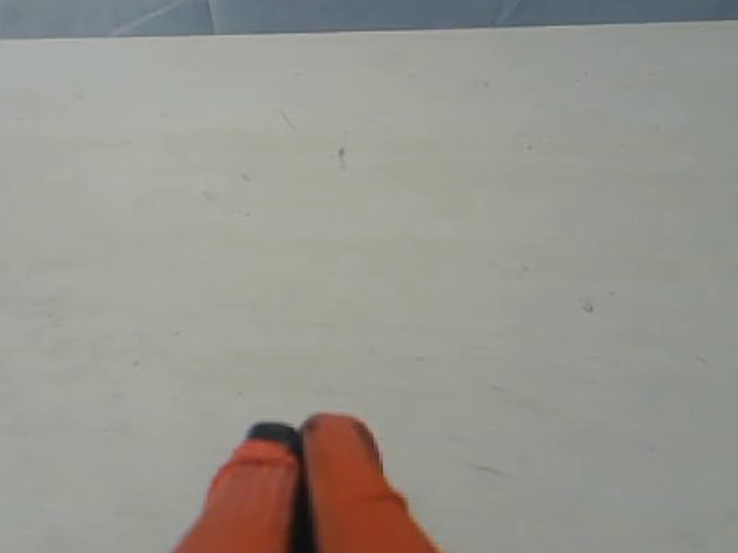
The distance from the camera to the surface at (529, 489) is 32.2 centimeters.
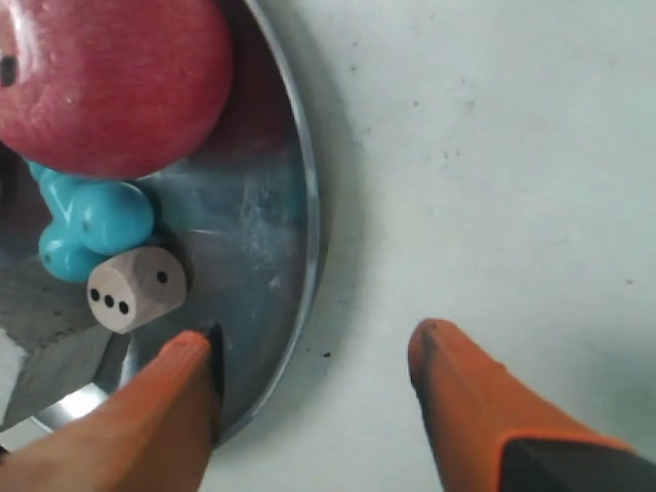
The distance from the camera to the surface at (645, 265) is 15.0 centimeters.
